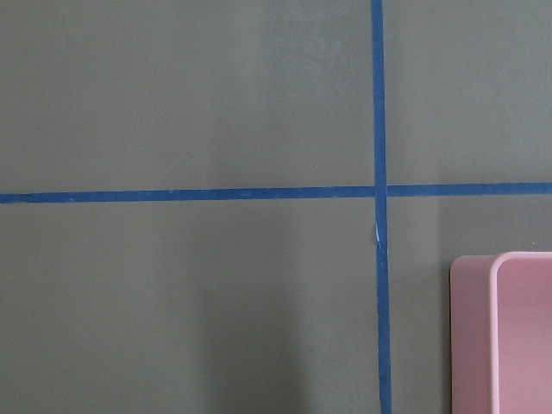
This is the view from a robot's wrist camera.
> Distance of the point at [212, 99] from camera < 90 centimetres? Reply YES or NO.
YES
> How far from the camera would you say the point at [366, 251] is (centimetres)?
~35.4 centimetres
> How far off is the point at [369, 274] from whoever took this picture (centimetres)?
~35.3 centimetres
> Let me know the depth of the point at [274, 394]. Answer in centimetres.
~35.4 centimetres
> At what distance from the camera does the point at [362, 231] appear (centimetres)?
~35.5 centimetres
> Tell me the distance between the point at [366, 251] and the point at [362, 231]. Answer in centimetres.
~1.8 centimetres
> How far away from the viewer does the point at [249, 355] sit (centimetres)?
~35.8 centimetres
